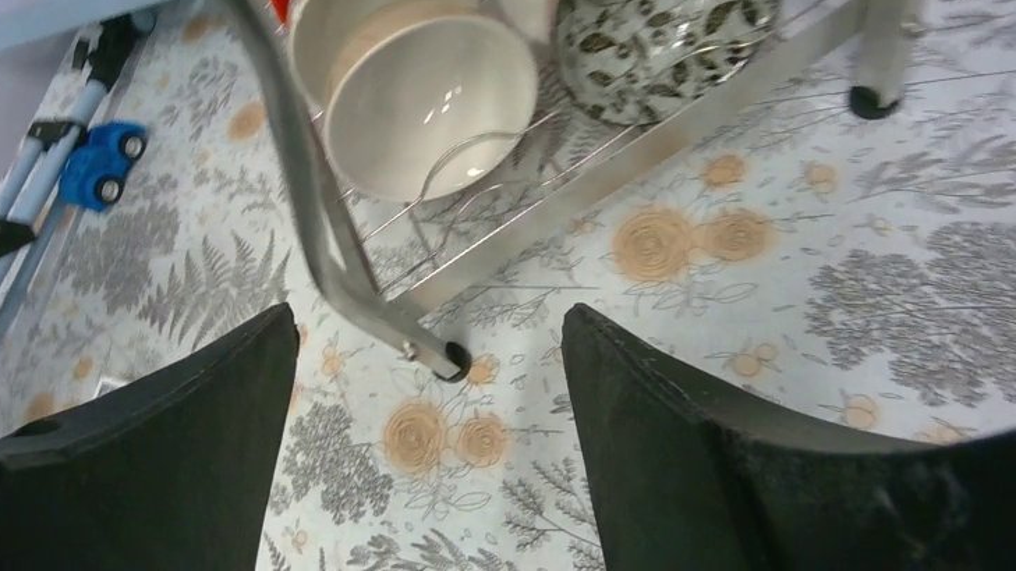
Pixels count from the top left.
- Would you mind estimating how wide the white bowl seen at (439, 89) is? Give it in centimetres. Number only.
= 11
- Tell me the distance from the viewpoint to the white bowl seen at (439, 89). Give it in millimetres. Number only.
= 329
